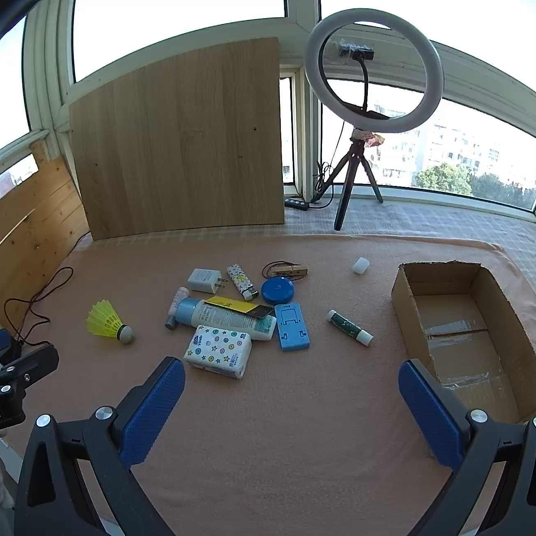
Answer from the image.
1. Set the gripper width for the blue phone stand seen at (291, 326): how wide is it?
roughly 3.7 centimetres
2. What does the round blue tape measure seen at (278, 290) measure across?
roughly 5.0 centimetres
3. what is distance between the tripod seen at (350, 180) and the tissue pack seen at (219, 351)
roughly 40.9 centimetres
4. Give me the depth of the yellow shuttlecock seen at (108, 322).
roughly 31.5 centimetres
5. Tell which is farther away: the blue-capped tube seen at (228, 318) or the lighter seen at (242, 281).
the lighter
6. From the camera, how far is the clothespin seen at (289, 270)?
roughly 41.2 centimetres
